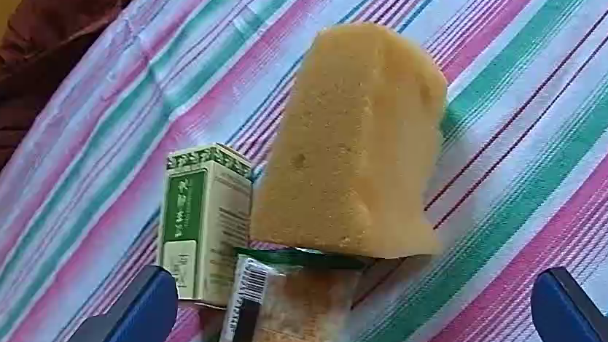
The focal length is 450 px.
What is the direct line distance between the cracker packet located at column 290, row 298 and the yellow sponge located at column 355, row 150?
2.6 inches
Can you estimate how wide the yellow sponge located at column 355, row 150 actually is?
2.3 inches
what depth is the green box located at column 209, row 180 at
7.3 inches
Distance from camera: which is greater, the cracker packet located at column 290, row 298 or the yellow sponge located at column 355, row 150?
The cracker packet
